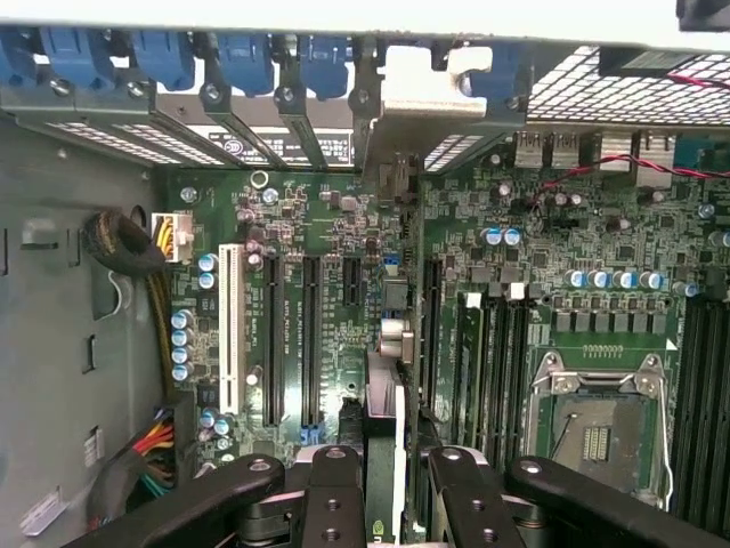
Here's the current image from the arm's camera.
<question>quick q: the spot at pixel (39, 232) under 230 millimeters from the cam?
A: Yes
B: No</question>
<answer>A: Yes</answer>
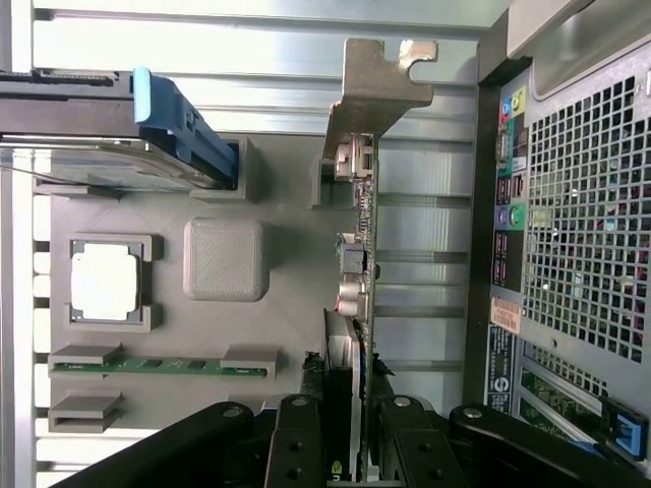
<question>quick q: the grey holder located at (296, 266) under 150 millimeters from the cam?
A: Yes
B: No</question>
<answer>B: No</answer>
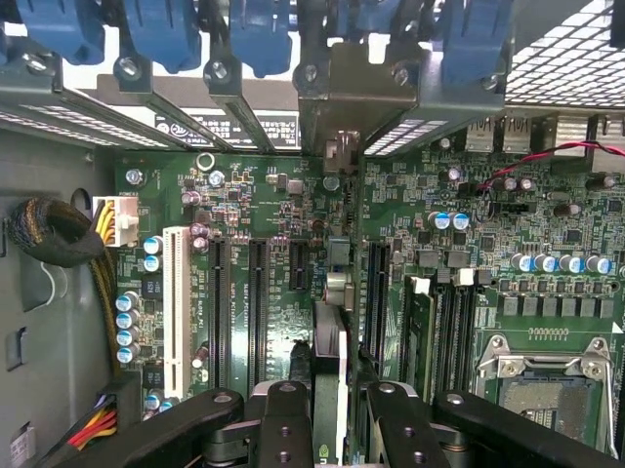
<question>quick q: the processor socket located at (547, 385) under 500 millimeters from the cam?
A: No
B: Yes</question>
<answer>B: Yes</answer>
